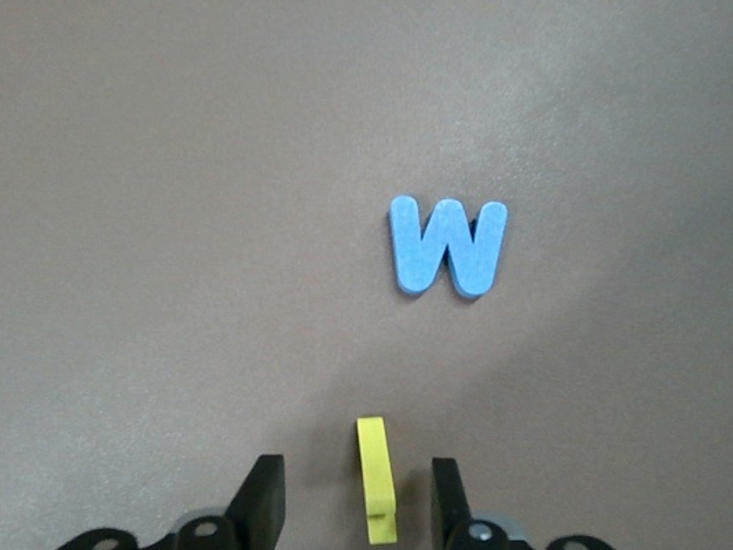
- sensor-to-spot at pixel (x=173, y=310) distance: 0.179 m.
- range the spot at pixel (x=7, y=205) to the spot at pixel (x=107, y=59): 0.060 m.
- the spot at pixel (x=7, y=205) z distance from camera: 0.184 m.
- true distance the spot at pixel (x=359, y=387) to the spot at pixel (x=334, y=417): 0.013 m.
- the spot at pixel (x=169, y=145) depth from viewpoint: 0.187 m.
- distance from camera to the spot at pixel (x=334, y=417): 0.174 m.
